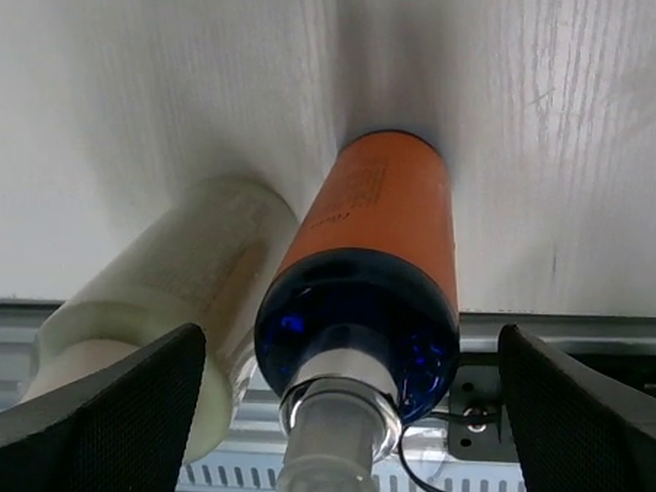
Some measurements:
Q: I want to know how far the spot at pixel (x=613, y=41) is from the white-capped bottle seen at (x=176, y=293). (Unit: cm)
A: 19.5
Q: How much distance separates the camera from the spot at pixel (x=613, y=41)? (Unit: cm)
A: 22.5
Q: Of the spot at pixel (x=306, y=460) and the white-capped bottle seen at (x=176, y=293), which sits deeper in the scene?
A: white-capped bottle seen at (x=176, y=293)
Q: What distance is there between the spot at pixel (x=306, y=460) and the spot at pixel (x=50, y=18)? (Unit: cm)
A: 24.2
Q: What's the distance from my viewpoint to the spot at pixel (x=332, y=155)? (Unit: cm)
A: 26.6
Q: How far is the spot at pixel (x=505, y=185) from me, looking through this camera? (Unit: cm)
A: 25.8
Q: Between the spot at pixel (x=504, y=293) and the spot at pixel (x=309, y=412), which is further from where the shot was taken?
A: spot at pixel (x=504, y=293)
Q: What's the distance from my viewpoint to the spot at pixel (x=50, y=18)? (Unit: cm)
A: 26.2
